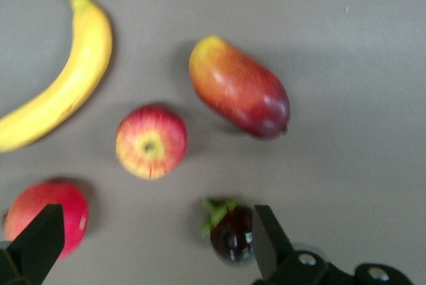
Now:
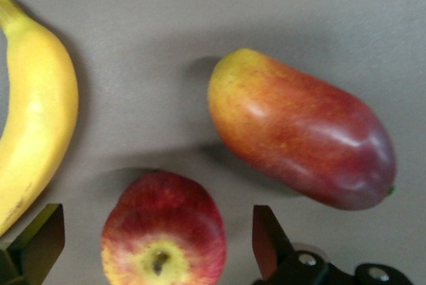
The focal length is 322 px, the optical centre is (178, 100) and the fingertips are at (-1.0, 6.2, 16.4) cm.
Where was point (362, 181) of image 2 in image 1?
[269, 121]
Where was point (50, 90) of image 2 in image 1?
[96, 44]
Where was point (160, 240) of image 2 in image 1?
[150, 134]
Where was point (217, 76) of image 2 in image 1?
[196, 50]
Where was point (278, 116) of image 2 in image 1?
[225, 76]
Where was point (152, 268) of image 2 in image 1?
[144, 150]
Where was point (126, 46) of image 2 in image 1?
[144, 26]
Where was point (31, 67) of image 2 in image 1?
[87, 29]
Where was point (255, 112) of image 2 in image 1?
[213, 72]
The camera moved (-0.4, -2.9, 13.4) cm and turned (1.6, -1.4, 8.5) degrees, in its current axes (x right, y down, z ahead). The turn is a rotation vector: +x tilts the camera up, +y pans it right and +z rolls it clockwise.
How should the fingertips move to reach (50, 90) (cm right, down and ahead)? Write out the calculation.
Match in image 1: (96, 44)
Lens distortion: small
With the camera's turn undone = (96, 44) rotated by (-1.6, 1.4, -8.5) degrees = (98, 66)
Shift in x = 98 − 50 = 48 px
Pixels from centre = 98 − 178 = -80 px
Depth = (focal length × move right − pixels from centre × move ahead) / shift = (322 × (-0.4) − (-80) × 13.4) / 48 = (-128.8 − (-1072)) / 48 = 943.2 / 48 = 19.7 cm
Right of the camera = (x − centre x) × depth / focal length = (50 − 178) × 19.7 / 322 = -7.8 cm
Down from the camera = (y − centre y) × depth / focal length = (90 − 100) × 19.7 / 322 = -0.6 cm
From the fingertips = (right, down, depth) − fingertips = (-7.8, -0.6, 19.7) − (-1.0, 6.2, 16.4) = (-6.8, -6.8, 3.3) cm
Between the fingers? no
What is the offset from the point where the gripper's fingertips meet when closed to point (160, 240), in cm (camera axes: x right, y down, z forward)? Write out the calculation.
Match in image 1: (150, 134)
Lens distortion: small
With the camera's turn undone = (150, 134) rotated by (-1.6, 1.4, -8.5) degrees = (164, 146)
Shift in y = 146 − 240 = -94 px
Pixels from centre = 146 − 100 = 46 px
Depth = (focal length × move down − pixels from centre × move ahead) / shift = (322 × (-2.9) − 46 × 13.4) / (-94) = (-933.8 − 616.4) / (-94) = -1550.2 / (-94) = 16.5 cm
Right of the camera = (x − centre x) × depth / focal length = (160 − 178) × 16.5 / 322 = -0.9 cm
Down from the camera = (y − centre y) × depth / focal length = (240 − 100) × 16.5 / 322 = 7.2 cm
From the fingertips = (right, down, depth) − fingertips = (-0.9, 7.2, 16.5) − (-1.0, 6.2, 16.4) = (0.1, 1.0, 0.1) cm
Between the fingers? yes
